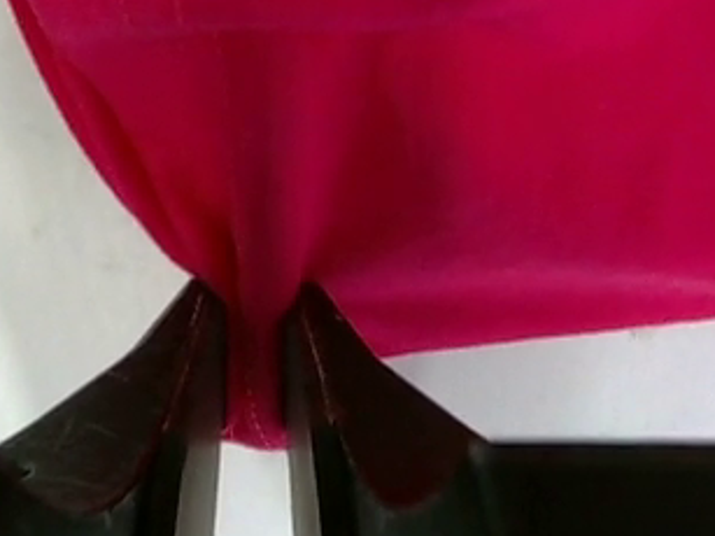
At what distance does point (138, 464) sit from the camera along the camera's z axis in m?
0.07

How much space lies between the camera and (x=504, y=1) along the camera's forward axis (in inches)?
5.21

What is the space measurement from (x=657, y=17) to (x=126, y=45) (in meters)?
0.08

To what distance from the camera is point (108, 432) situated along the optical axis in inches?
3.28

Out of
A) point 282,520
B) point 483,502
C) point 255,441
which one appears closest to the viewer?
point 483,502

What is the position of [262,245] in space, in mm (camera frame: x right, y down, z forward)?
(-15, -4, 144)

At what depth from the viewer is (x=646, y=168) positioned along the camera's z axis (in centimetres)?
14.8

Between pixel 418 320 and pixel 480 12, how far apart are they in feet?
0.19

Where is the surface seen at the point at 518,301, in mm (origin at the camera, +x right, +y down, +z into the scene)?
(28, 6, 166)

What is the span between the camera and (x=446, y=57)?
13.8 centimetres

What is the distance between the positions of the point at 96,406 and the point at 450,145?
0.247 ft

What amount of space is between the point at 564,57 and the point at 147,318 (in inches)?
3.51

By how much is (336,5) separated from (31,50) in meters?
0.05

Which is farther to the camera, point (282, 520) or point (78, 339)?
point (282, 520)

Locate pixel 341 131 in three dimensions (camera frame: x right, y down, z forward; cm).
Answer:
(-0.3, -2.1, 14.1)

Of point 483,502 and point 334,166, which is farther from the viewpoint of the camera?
point 334,166

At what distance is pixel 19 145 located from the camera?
0.493ft

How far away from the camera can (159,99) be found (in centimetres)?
13.6

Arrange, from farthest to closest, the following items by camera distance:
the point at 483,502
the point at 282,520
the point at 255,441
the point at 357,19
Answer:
the point at 282,520 → the point at 255,441 → the point at 357,19 → the point at 483,502

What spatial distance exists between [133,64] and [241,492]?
0.11 meters

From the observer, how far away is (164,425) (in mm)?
85

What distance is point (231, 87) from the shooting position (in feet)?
0.44

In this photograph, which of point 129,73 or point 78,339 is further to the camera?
point 78,339
